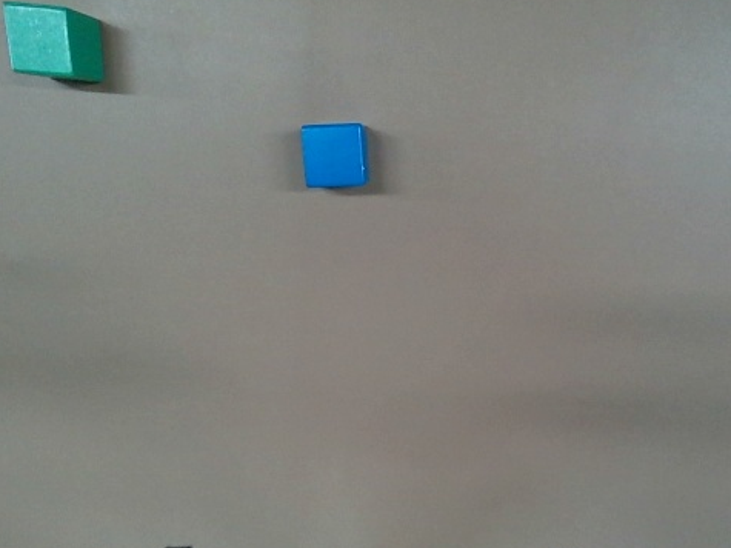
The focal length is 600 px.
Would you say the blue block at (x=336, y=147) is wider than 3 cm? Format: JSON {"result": true}
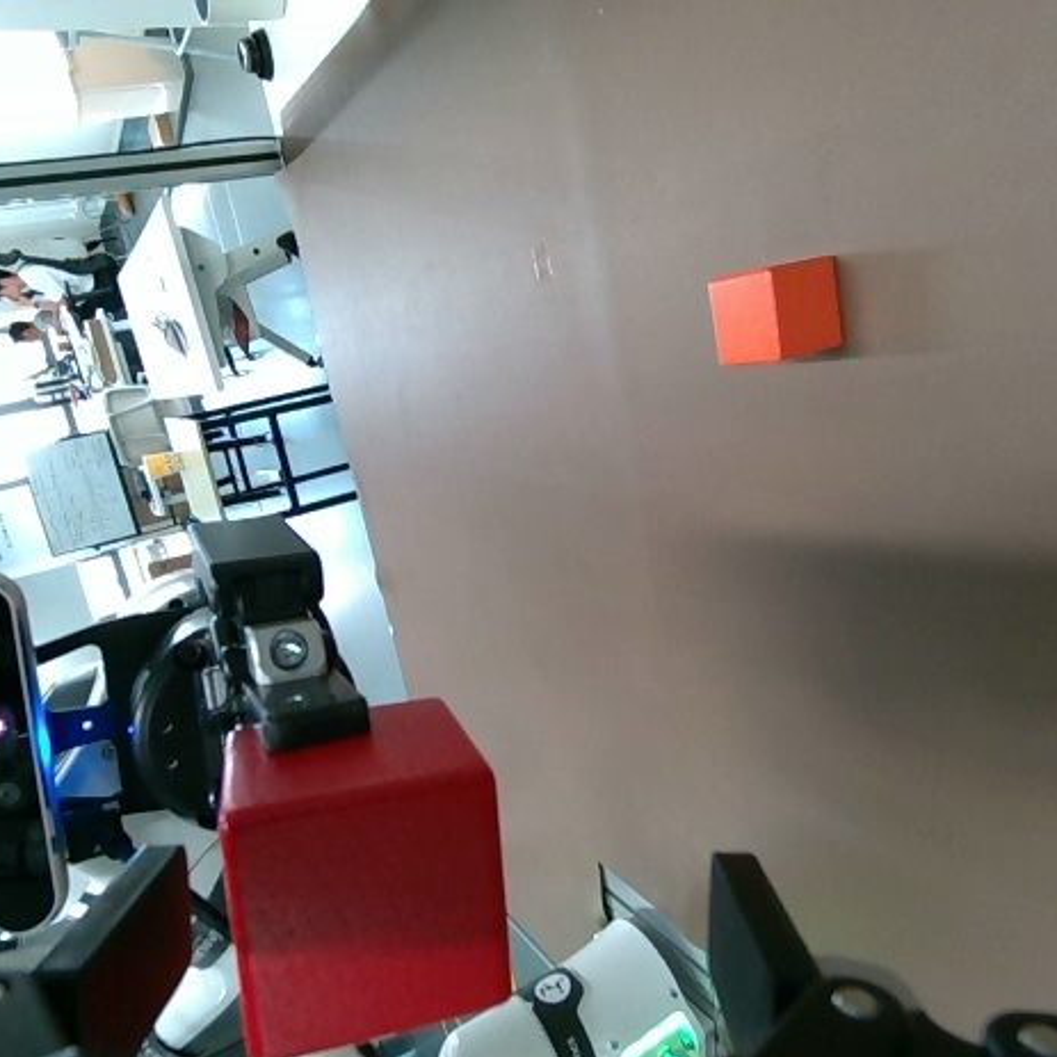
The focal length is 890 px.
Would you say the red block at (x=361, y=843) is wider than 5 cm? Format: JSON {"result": true}
